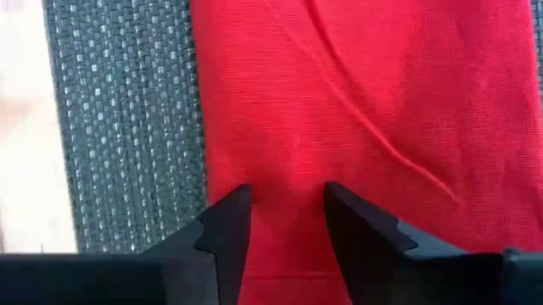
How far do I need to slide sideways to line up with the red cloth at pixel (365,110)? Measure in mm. 26 mm to the right.
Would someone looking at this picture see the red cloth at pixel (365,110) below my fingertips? No.
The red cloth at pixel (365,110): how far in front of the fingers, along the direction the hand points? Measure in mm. 9 mm.
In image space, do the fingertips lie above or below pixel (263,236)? Above.
